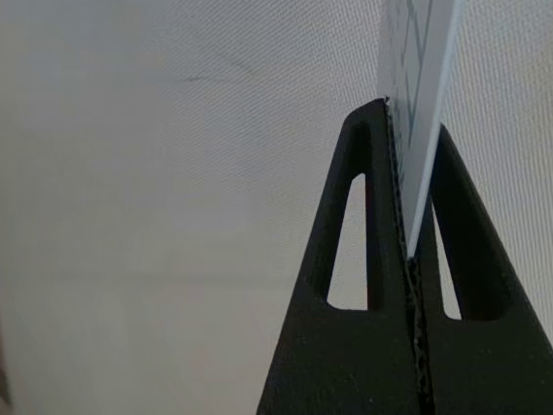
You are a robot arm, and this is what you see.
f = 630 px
> Could you tell me how far apart point 1,91 and point 551,146 really are? Measure in cm. Leave out the unit.
28.2
> What's the 3D distance point 85,252 to point 180,379? Measure in cm. Leave out the unit.
9.3
> Please determine how far apart point 198,5 and point 152,153 are. Measure in cm. Leave out the unit.
8.3
> How far does point 152,153 lie from the point of view of this shot? Measure in cm. Leave out the unit.
27.3
